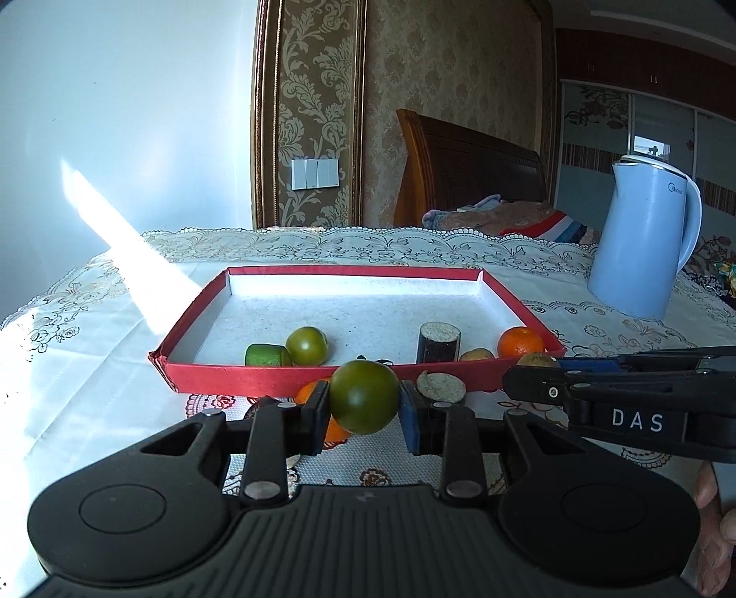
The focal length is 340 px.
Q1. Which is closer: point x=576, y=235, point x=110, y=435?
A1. point x=110, y=435

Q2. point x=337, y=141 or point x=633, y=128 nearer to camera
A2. point x=337, y=141

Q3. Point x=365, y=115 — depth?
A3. about 42.9 inches

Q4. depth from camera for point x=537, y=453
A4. about 2.7 inches

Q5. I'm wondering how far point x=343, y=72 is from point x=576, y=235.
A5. about 62.9 inches

